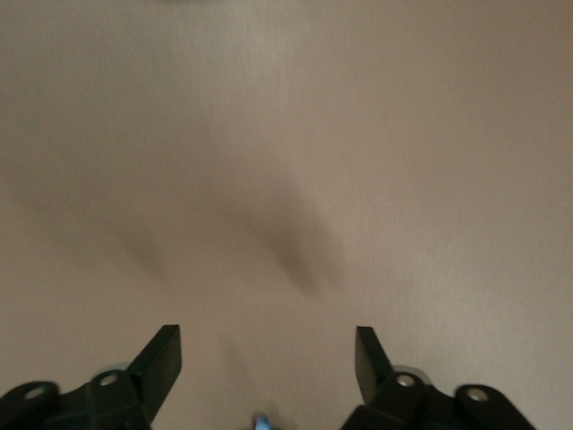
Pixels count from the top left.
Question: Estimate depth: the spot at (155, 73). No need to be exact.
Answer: 19 centimetres

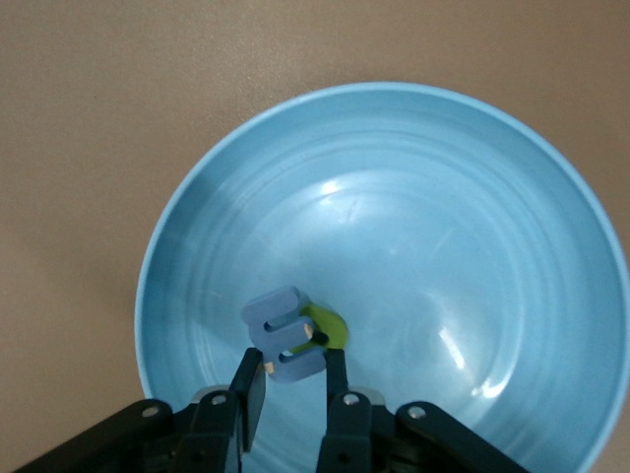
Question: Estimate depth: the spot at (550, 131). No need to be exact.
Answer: 17 centimetres

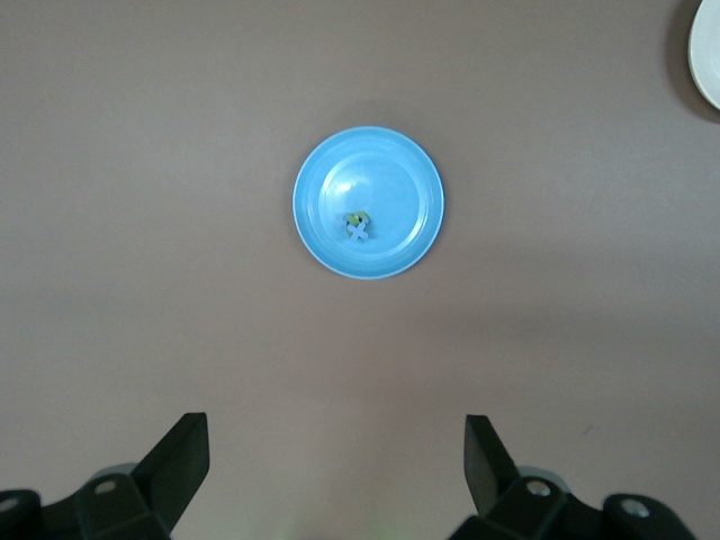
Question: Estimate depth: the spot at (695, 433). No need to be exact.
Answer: 64 centimetres

